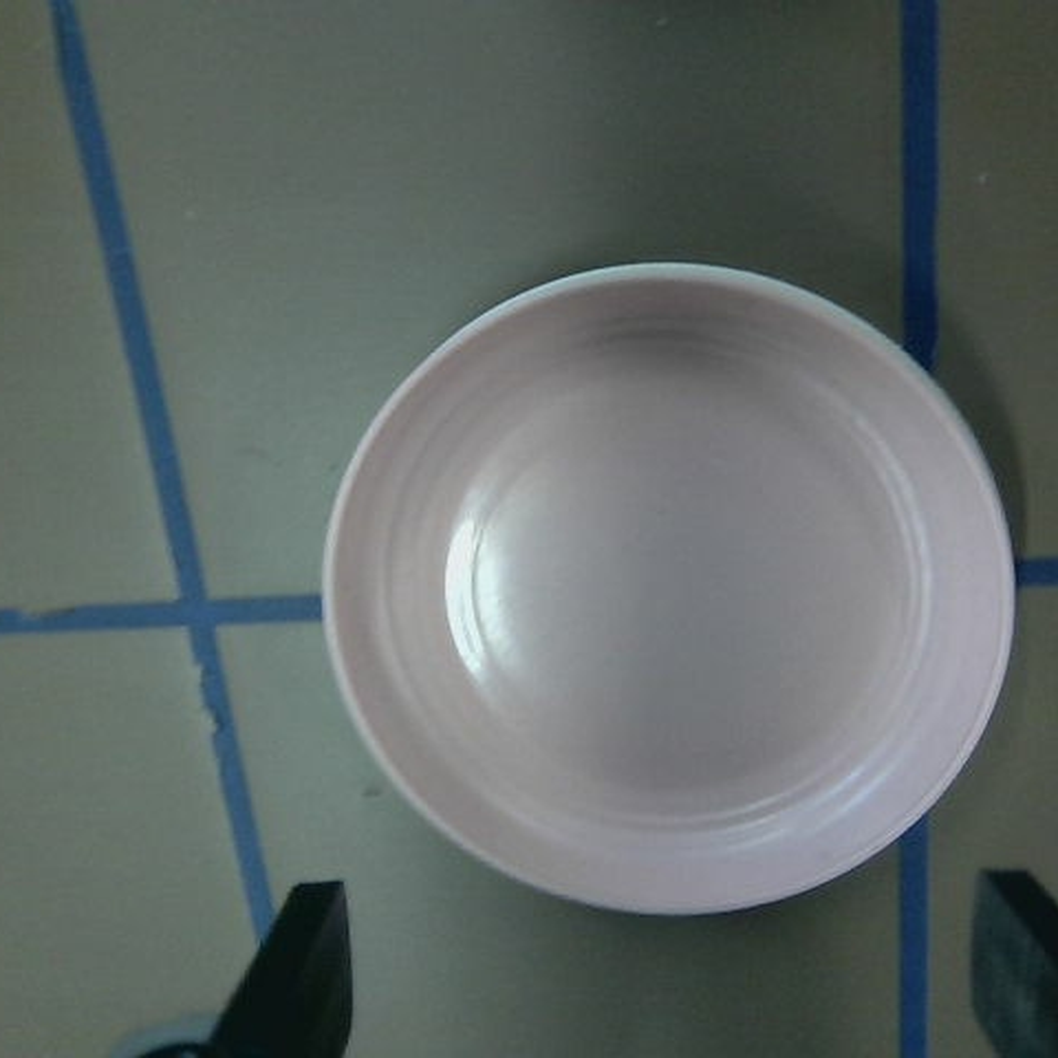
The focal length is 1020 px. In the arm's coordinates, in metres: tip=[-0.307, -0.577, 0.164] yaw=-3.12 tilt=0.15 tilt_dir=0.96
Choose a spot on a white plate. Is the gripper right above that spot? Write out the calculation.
White plate: at (668, 574)
Where the gripper would land: (662, 586)
Offset right in the picture ≈ 0.002 m
Offset up in the picture ≈ 0.005 m
Picture right, in the arm's axes = (cos(yaw), sin(yaw)) = (cos(-3.12), sin(-3.12)) = (-1.000, -0.022)
Picture up, in the arm's axes = (-sin(yaw), cos(yaw)) = (0.022, -1.000)
Move = offset right × picture right + offset up × picture up = 0.002 × (-1.000, -0.022) + 0.005 × (0.022, -1.000) = (-0.002, -0.005) m
Goal = tip + move = (-0.307, -0.577) + (-0.002, -0.005) = (-0.309, -0.582) m
Length of the move = √((-0.002)² + (-0.005)²) = 0.005 m
Lined up (within 0.02 m)? 0.005 < 0.02, so yes
